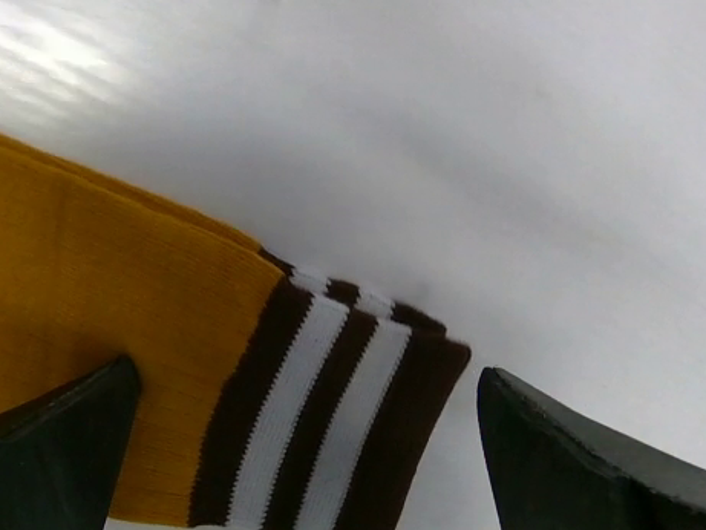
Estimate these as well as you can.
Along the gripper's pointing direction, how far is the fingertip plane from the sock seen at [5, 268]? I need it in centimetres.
0.7 centimetres
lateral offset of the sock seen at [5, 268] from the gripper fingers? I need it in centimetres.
6.5 centimetres left
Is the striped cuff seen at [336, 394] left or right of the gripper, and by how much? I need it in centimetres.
0.8 centimetres right
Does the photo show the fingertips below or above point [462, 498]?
above
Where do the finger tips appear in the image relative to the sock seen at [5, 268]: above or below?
below
